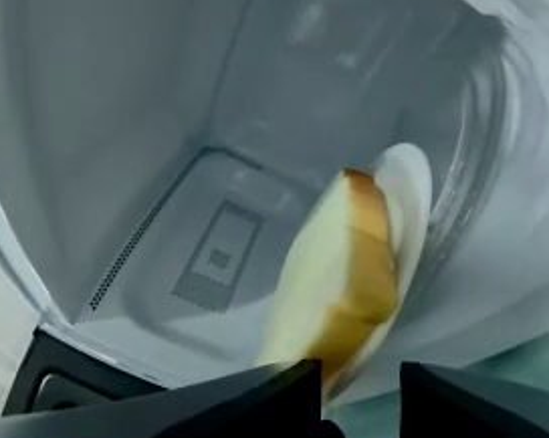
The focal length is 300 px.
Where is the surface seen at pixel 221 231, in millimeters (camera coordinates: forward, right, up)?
(352, -60, -13)

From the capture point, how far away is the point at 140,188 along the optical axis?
31.2 cm

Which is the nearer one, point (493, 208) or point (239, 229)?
point (493, 208)

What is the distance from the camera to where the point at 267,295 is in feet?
1.02

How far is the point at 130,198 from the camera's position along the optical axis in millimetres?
301

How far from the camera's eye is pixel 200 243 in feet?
1.10

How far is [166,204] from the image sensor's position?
33.6 centimetres

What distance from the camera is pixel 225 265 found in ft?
1.09

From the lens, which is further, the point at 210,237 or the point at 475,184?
the point at 210,237

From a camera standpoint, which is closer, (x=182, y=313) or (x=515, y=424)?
(x=515, y=424)

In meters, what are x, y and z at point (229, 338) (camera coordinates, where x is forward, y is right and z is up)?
(0.272, -0.043, -0.105)

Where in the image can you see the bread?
(334,281)

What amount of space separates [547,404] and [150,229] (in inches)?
12.88

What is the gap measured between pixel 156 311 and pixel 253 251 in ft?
0.40

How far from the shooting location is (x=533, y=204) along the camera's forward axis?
82 millimetres

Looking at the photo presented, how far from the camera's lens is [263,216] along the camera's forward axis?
376 mm

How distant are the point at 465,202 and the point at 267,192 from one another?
29.1 cm

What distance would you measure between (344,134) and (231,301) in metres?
0.22
